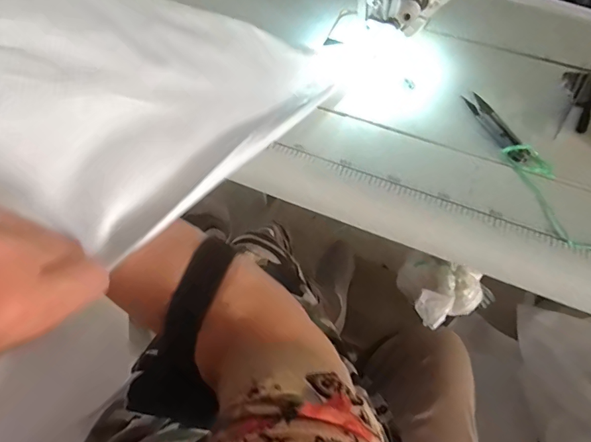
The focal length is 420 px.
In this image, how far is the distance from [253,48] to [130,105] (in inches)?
5.67

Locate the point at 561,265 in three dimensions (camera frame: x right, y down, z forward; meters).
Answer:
(0.235, 0.039, 0.387)

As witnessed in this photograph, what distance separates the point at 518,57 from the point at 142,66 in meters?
0.430

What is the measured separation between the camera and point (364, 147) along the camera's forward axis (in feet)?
1.426

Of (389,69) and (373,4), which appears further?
(389,69)

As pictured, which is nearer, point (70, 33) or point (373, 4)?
point (70, 33)

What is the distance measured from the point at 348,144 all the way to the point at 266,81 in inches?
4.59

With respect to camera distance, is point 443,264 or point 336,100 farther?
point 443,264

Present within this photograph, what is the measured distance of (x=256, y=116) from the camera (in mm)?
339

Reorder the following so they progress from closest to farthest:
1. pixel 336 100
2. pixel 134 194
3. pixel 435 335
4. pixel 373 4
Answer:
1. pixel 134 194
2. pixel 373 4
3. pixel 336 100
4. pixel 435 335

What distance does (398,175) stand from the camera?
1.378 feet

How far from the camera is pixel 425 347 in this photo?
0.546 metres

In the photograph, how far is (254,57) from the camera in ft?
1.189

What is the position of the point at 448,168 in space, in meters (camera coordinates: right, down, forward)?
(0.148, -0.052, 0.420)

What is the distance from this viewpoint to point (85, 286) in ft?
0.559

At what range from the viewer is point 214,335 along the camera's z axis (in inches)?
8.73

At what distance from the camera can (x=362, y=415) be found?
0.198 m

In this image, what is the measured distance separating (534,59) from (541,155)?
0.143 meters

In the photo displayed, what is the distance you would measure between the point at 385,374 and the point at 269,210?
0.632m

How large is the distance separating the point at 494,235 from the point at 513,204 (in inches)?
1.56

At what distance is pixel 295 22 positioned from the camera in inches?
26.33

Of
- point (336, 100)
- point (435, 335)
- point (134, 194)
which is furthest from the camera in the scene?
point (435, 335)

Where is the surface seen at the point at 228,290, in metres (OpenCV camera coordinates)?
(-0.036, 0.038, 0.227)
